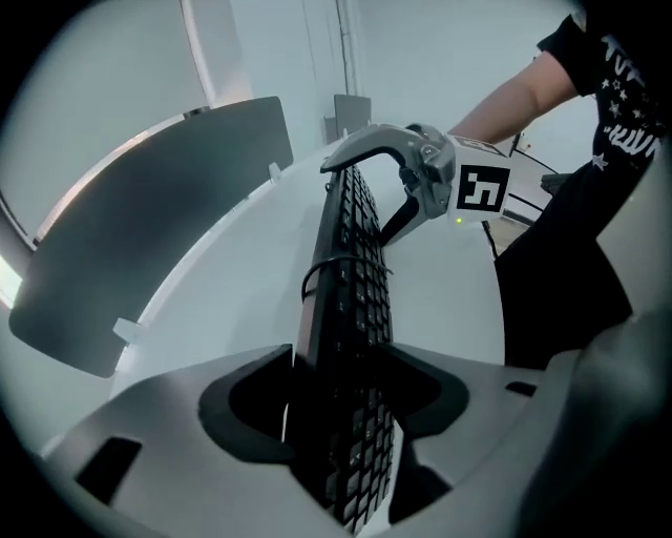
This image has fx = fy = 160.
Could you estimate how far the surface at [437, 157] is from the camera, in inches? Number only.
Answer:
4.7
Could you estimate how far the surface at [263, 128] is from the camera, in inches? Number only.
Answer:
12.7
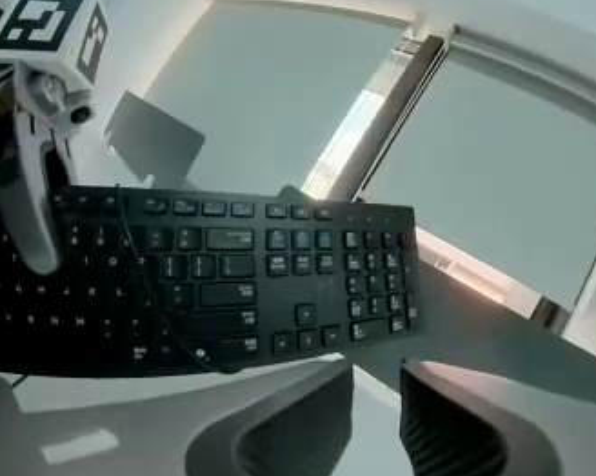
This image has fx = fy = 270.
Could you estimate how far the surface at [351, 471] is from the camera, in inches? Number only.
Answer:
10.3
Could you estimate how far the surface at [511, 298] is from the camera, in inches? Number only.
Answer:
23.5
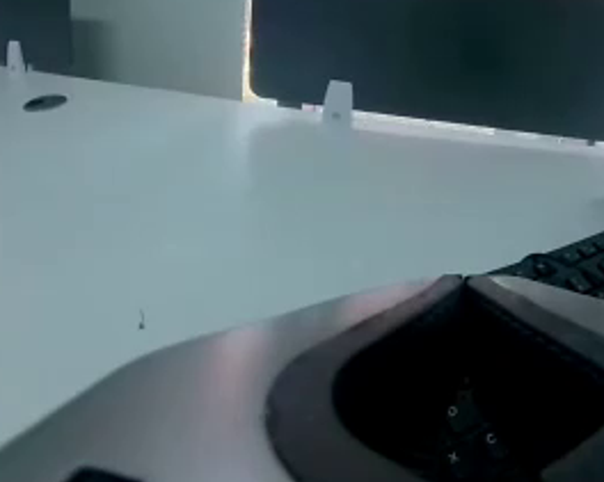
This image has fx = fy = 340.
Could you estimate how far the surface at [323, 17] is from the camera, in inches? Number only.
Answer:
14.8
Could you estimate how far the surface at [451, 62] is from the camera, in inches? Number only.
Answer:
14.4
